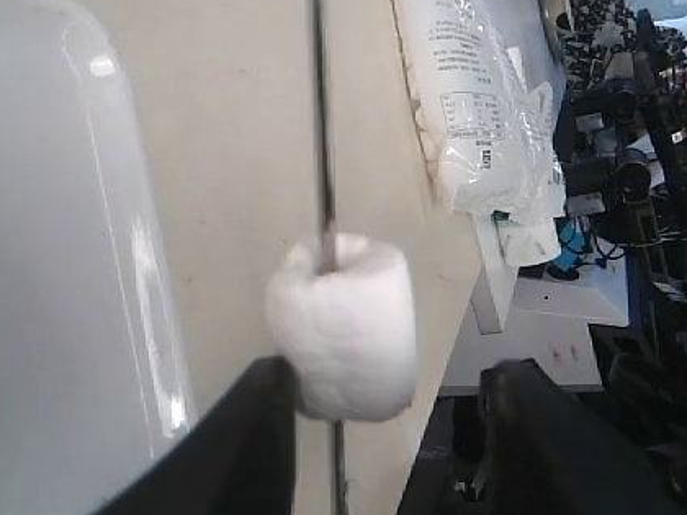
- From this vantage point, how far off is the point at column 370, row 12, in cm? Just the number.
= 64.4
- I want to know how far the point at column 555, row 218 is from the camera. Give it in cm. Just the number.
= 90.8
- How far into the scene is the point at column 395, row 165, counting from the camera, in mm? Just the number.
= 632
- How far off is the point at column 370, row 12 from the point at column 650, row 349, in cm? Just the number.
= 125.1
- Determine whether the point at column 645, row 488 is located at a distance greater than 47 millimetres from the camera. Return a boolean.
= True
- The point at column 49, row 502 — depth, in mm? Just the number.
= 260
